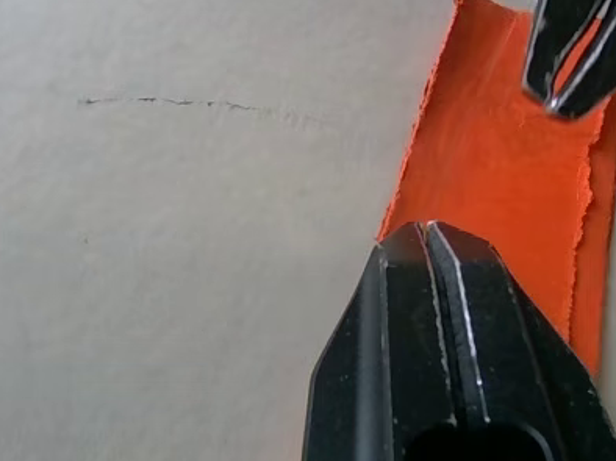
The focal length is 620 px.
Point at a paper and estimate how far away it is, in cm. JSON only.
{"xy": [510, 185], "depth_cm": 11.4}
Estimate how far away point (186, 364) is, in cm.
9.5
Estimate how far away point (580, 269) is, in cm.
10.7
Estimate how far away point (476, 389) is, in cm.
6.0
